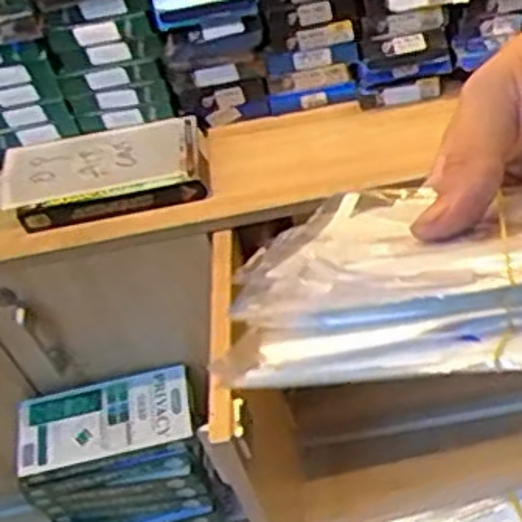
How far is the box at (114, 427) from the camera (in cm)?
99.0
